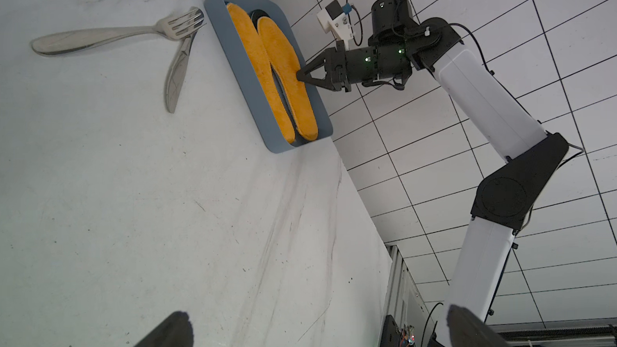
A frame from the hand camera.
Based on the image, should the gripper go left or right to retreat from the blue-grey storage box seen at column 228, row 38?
right
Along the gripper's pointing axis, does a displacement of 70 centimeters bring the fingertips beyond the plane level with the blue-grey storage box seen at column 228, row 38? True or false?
true
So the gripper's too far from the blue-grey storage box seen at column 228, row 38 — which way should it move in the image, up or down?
up
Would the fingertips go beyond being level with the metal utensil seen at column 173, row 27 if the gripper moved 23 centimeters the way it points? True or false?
false
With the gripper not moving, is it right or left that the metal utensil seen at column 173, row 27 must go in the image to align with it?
right
